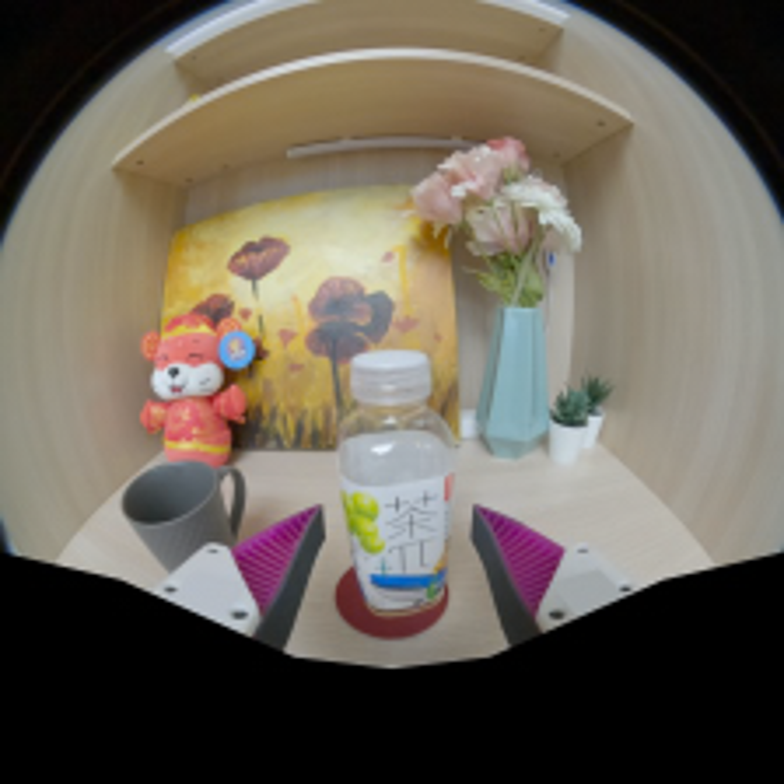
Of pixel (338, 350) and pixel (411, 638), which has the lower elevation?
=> It's pixel (411, 638).
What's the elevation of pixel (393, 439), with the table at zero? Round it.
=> It's 15 centimetres up.
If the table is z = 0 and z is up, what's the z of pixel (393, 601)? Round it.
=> Its height is 3 centimetres.
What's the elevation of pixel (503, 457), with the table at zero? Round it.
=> Its height is 0 centimetres.
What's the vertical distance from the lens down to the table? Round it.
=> It's 21 centimetres up.
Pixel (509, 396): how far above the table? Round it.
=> It's 10 centimetres up.
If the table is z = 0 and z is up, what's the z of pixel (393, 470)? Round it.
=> It's 14 centimetres up.
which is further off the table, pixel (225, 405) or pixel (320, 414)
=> It's pixel (225, 405).
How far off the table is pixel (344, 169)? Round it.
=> Its height is 45 centimetres.
